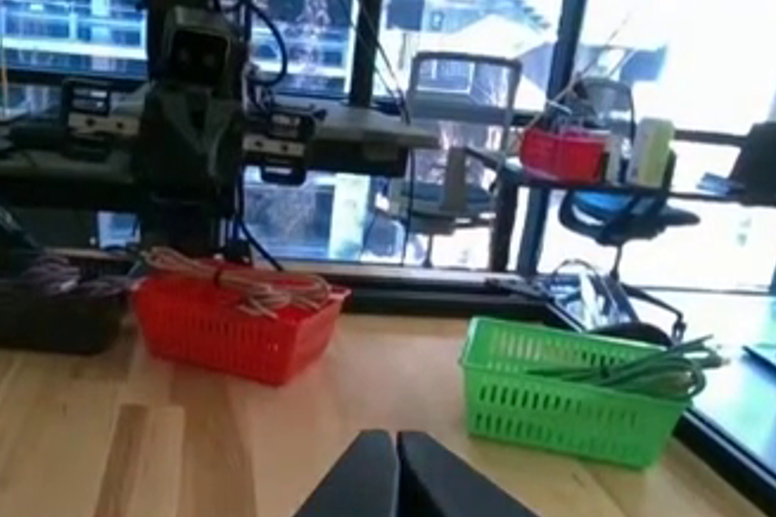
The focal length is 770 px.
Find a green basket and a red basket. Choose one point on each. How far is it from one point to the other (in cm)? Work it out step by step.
Green basket: pixel (577, 397), depth ≈ 51.1 cm
Red basket: pixel (240, 316), depth ≈ 57.7 cm
Gap across the image ≈ 23.8 cm
Depth gap = 57.7 − 51.1 = 6.6 cm
Straight-line distance = √(gap across the image² + depth gap²) = √(23.8² + 6.6²) = 24.7 cm
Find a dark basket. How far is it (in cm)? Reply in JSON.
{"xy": [27, 297], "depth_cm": 58.7}
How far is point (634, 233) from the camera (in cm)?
328.3
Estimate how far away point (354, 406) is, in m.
0.58
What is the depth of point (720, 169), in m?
2.82
